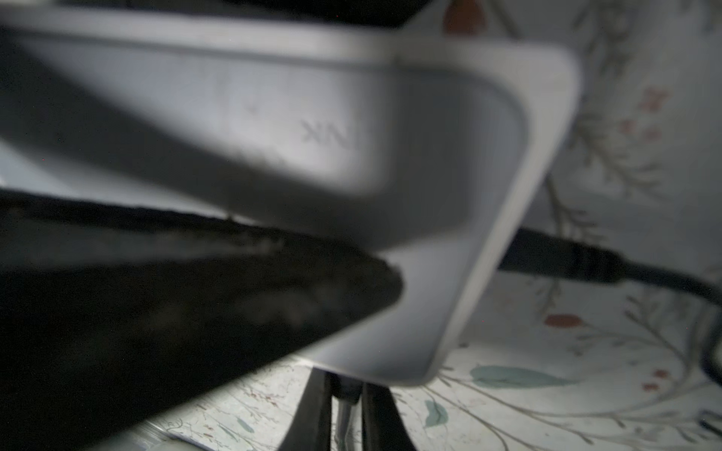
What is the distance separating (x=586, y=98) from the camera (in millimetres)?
42

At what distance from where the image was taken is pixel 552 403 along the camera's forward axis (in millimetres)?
90

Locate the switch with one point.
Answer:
(449, 164)

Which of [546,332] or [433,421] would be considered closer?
[546,332]

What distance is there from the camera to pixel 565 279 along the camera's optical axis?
61 millimetres

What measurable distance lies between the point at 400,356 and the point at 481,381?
4.3 cm

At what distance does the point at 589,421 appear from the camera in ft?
0.294

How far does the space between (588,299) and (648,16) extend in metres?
0.056

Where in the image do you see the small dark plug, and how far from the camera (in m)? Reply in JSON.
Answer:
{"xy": [346, 392], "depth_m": 0.080}

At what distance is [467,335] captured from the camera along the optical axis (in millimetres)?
80

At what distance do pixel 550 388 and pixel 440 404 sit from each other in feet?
0.136

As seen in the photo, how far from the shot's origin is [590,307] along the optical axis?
0.064 metres

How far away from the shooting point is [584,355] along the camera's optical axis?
73mm

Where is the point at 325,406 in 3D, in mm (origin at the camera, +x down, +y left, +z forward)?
(48, 6, 69)

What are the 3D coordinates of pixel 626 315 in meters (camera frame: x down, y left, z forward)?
(0.022, -0.069, 0.063)

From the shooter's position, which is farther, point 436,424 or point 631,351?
point 436,424

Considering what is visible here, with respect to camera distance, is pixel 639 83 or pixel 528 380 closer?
pixel 639 83

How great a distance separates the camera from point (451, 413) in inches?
4.31
